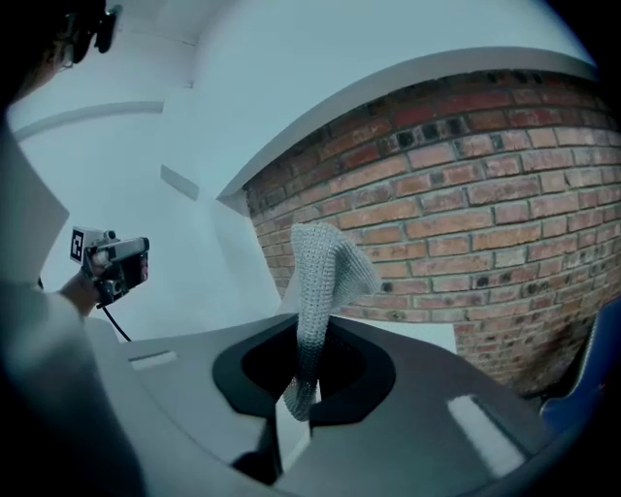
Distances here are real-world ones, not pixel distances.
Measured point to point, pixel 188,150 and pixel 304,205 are 67.7 centimetres apart.
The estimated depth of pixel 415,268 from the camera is 36.9 centimetres.
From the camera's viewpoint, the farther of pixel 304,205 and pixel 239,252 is pixel 239,252.
